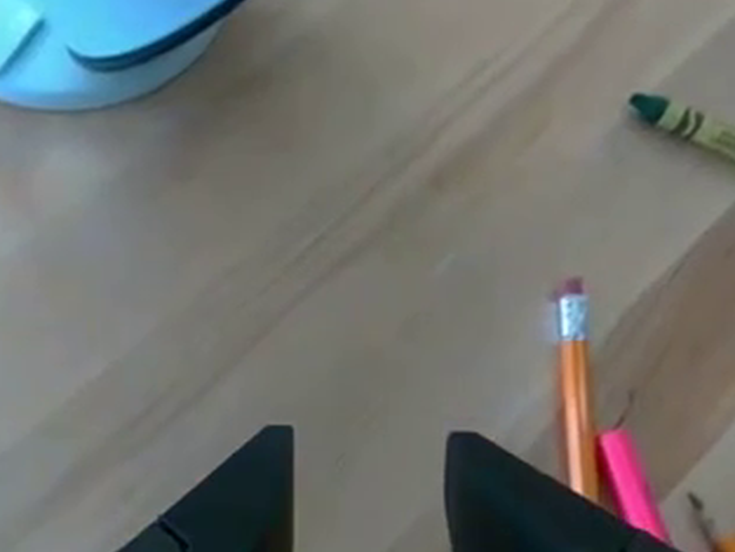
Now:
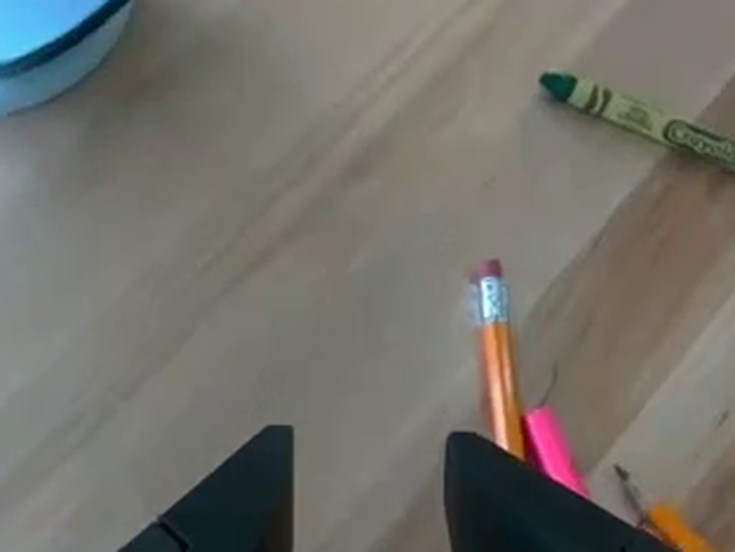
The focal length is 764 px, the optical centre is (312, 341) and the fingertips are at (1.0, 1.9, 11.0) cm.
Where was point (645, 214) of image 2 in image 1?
[731, 241]
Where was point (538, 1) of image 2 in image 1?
[633, 20]
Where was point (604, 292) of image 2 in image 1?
[685, 319]
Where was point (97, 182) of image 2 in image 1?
[183, 178]
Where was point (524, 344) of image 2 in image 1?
[601, 364]
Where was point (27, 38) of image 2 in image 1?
[136, 34]
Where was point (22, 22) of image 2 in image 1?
[140, 16]
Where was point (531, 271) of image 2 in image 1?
[612, 292]
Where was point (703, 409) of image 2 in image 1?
out of view
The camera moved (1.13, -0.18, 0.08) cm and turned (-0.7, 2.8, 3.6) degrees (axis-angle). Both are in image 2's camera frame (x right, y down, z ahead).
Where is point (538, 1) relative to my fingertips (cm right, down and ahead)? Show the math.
Same point in image 1: (633, 20)
Lens distortion: small
Without the rotation = (633, 20) rotated by (0.7, -2.8, -3.6) degrees = (571, -3)
Disparity in x = 571 - 538 = 33 px
Pixels from centre = 571 - 312 = 259 px
Depth = (focal length × move right - pixels from centre × move ahead) / disparity = (764 × 1.13 - 259 × 0.08) / 33 = (863.32 - 20.72) / 33 = 842.6 / 33 = 25.5 cm
Right of the camera ≈ 7.6 cm
Down from the camera ≈ -11.5 cm
From the fingertips = (right, down, depth) - fingertips = (7.6, -11.5, 25.5) - (1.0, 1.9, 11.0) = (6.6, -13.4, 14.5) cm
Is that point where the fingertips would close? no
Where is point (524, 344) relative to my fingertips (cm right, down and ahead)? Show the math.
Same point in image 1: (601, 364)
Lens distortion: small
Without the rotation = (601, 364) rotated by (0.7, -2.8, -3.6) degrees = (560, 338)
Disparity in x = 560 - 524 = 36 px
Pixels from centre = 560 - 312 = 248 px
Depth = (focal length × move right - pixels from centre × move ahead) / disparity = (764 × 1.13 - 248 × 0.08) / 36 = (863.32 - 19.84) / 36 = 843.48 / 36 = 23.4 cm
Right of the camera = (x - centre x) × depth / focal length = (524 - 312) × 23.4 / 764 = 6.5 cm
Down from the camera = (y - centre y) × depth / focal length = (344 - 341) × 23.4 / 764 = 0.1 cm
From the fingertips = (right, down, depth) - fingertips = (6.5, 0.1, 23.4) - (1.0, 1.9, 11.0) = (5.5, -1.8, 12.4) cm
Is that point where the fingertips would close? no
